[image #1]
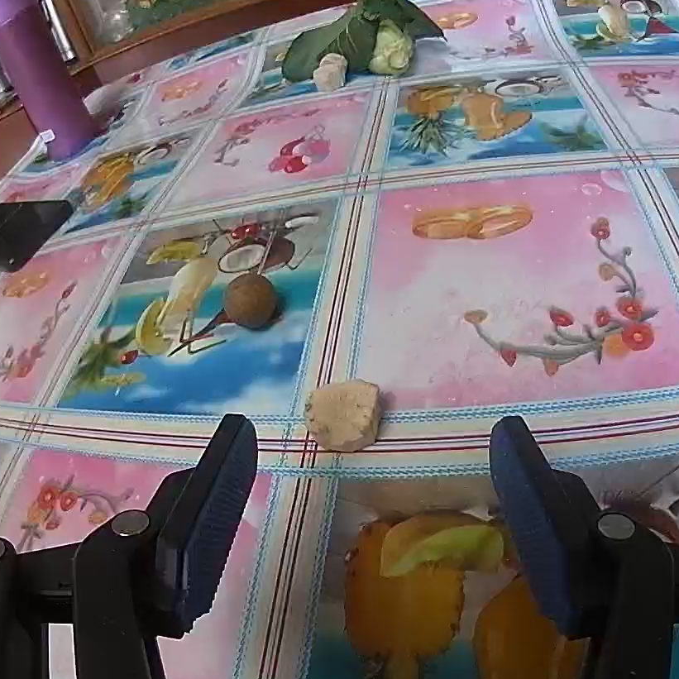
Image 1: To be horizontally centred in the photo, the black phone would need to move right.
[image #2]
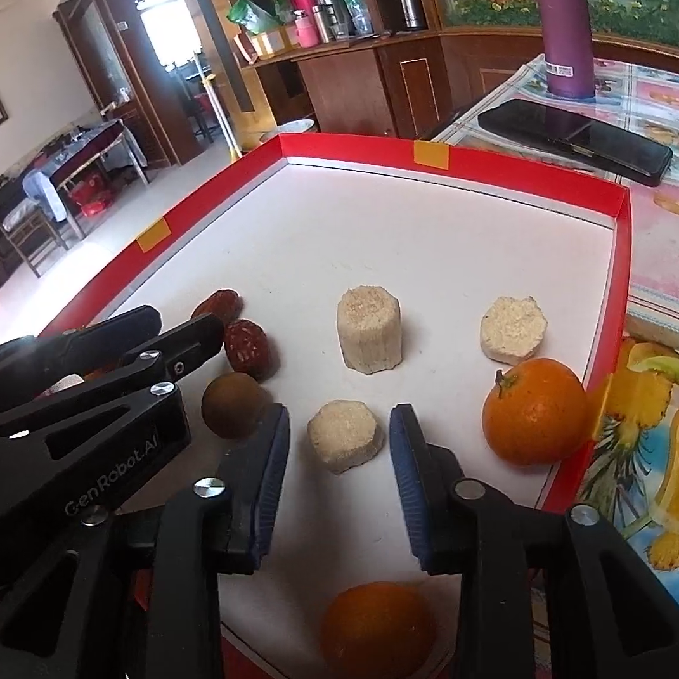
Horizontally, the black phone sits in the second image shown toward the right.
